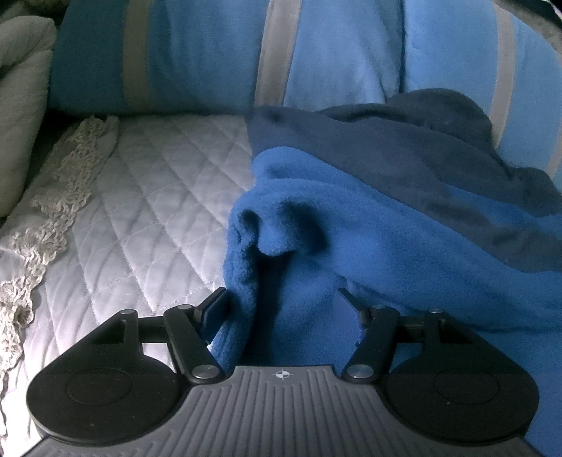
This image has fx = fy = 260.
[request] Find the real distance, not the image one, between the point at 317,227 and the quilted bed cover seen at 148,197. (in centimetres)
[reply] 18.0 cm
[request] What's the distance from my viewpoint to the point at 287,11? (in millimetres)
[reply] 239 mm
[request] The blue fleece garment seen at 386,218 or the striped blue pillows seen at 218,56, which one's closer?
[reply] The blue fleece garment
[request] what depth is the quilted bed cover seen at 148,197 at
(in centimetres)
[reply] 23.2 cm
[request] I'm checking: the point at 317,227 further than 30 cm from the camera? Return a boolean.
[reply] False
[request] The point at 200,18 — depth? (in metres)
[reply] 0.233 m
